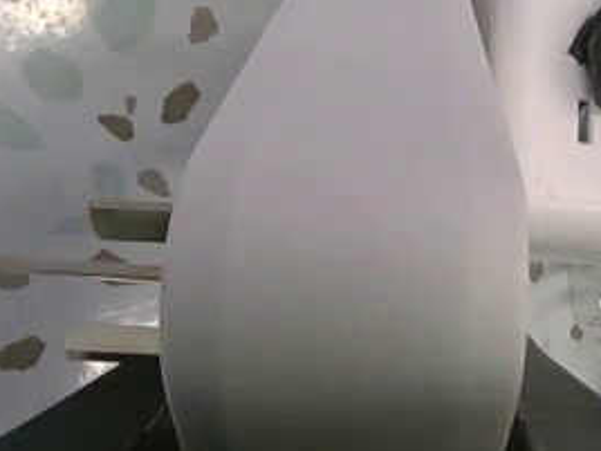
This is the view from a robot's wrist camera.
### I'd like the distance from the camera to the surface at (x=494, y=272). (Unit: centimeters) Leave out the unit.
7.3

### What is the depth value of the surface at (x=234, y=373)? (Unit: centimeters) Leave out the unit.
7.6

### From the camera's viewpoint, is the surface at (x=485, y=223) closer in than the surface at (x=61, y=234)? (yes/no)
yes

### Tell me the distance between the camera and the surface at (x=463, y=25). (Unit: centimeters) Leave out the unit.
11.5

